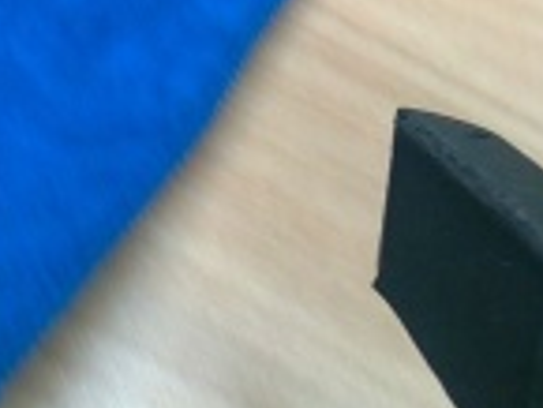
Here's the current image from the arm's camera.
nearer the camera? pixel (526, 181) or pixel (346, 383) pixel (526, 181)
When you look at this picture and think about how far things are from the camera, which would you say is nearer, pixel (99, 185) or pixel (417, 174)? pixel (417, 174)
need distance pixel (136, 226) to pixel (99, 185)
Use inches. 0.5
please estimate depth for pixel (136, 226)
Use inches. 6.3
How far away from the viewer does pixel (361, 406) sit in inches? 6.0
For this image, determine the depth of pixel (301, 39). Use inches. 7.5
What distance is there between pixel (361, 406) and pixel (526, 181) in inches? 2.9
